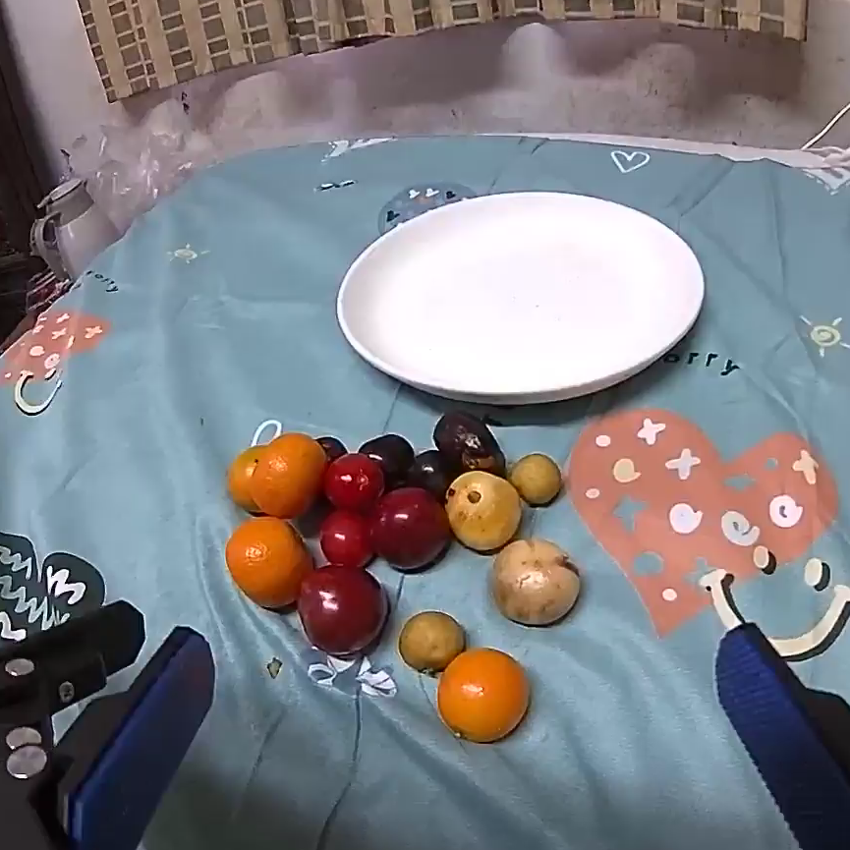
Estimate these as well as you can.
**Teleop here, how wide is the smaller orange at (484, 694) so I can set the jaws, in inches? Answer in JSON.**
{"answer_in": 1.4}

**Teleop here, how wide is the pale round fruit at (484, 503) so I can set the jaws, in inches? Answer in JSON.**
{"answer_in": 1.4}

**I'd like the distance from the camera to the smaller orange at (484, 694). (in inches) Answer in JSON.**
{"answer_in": 8.9}

